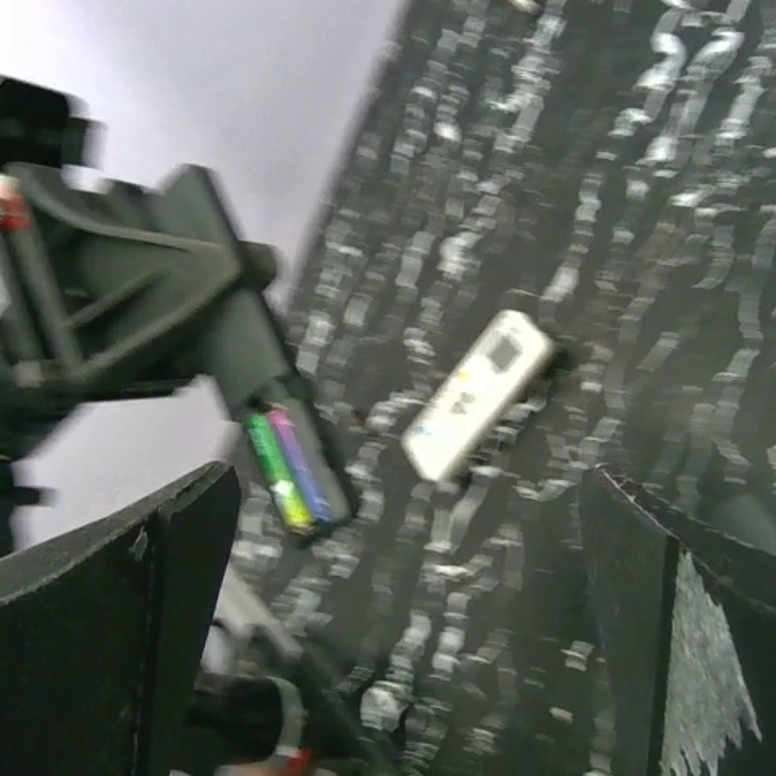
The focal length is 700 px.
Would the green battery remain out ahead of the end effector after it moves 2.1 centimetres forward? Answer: yes
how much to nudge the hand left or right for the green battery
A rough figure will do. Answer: 5 centimetres to the left
